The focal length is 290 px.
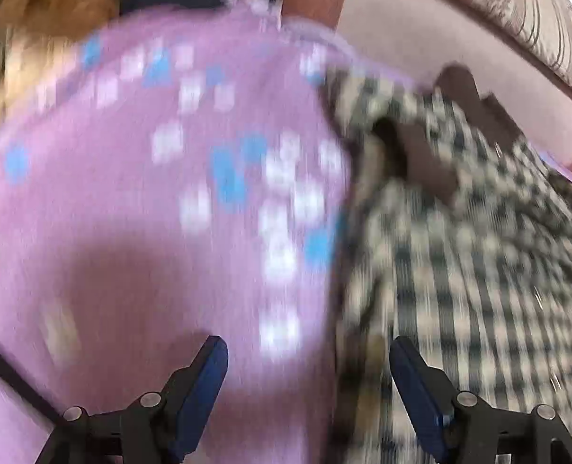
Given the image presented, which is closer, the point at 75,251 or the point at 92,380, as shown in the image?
the point at 92,380

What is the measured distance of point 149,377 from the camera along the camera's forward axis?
0.365 ft

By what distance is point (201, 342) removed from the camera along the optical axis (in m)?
0.126

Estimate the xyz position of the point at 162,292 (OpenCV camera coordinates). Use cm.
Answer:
(-6.2, 2.8, 13.5)

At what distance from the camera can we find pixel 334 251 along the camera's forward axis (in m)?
0.170

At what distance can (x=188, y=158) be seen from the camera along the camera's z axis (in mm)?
185

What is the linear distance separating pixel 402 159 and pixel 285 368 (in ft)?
0.514

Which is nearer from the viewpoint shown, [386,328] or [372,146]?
[386,328]

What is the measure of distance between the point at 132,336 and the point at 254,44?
1.114ft

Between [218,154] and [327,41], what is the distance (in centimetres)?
33.2

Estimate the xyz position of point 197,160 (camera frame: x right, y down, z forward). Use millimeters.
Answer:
(-59, -48, 185)

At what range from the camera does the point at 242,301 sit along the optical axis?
0.142 m

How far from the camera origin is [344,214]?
0.187 m

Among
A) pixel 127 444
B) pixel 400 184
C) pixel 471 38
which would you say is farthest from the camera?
pixel 471 38

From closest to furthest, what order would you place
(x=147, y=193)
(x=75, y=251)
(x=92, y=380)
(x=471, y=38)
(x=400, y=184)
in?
(x=92, y=380) < (x=75, y=251) < (x=147, y=193) < (x=400, y=184) < (x=471, y=38)

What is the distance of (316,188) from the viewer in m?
0.195

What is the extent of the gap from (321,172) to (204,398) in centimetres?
16.4

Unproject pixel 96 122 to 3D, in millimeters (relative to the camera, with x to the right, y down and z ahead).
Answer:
(-149, -90, 183)

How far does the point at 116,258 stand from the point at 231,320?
0.235 ft

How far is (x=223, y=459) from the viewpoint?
0.321 feet

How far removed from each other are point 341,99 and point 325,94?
0.207 feet

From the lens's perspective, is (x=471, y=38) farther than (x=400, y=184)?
Yes

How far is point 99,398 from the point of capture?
0.099 metres
